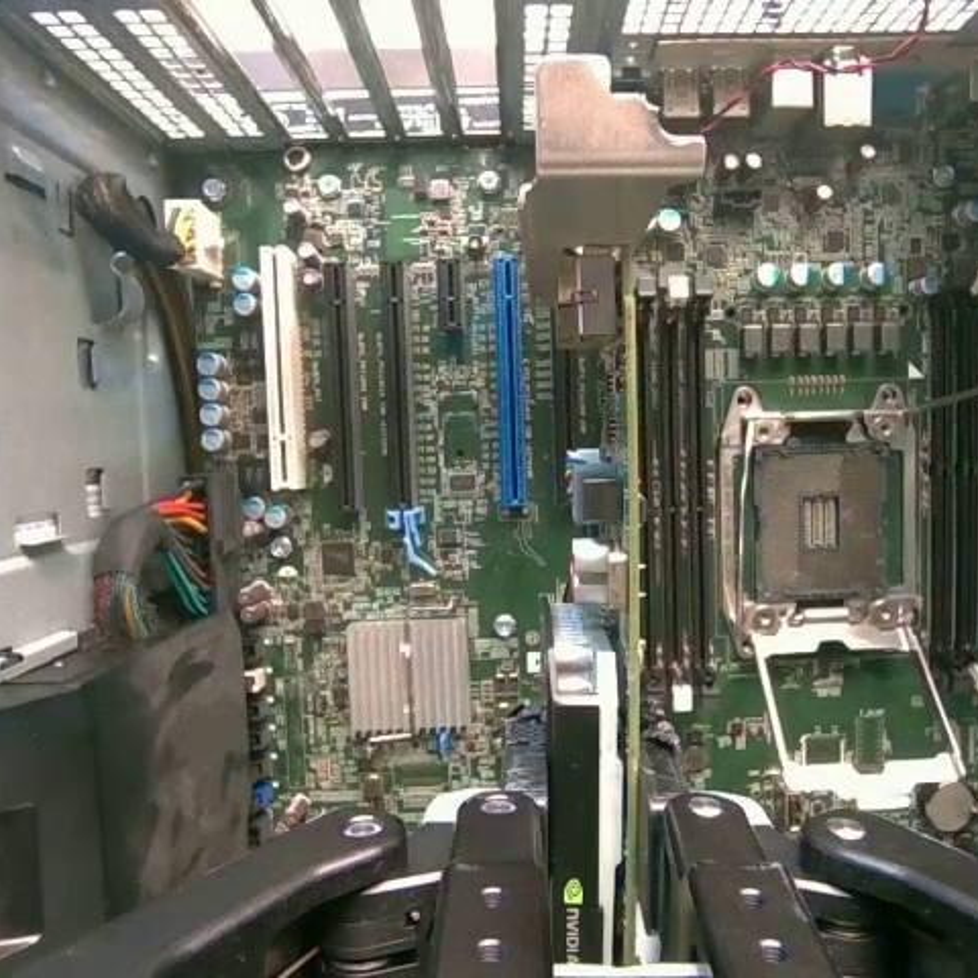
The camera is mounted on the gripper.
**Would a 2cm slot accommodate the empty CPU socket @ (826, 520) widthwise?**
no

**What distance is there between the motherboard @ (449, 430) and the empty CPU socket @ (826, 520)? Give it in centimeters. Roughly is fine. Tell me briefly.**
The motherboard @ (449, 430) and the empty CPU socket @ (826, 520) are 15cm apart.

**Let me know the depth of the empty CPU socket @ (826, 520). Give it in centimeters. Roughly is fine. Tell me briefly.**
From where the picture was taken, the empty CPU socket @ (826, 520) is about 31cm away.

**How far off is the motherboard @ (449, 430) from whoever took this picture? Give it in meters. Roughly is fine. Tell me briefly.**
Looking through the camera, the motherboard @ (449, 430) is about 0.30m away.

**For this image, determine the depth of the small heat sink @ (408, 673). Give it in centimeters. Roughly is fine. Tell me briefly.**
The small heat sink @ (408, 673) lies at roughly 30cm from the camera.

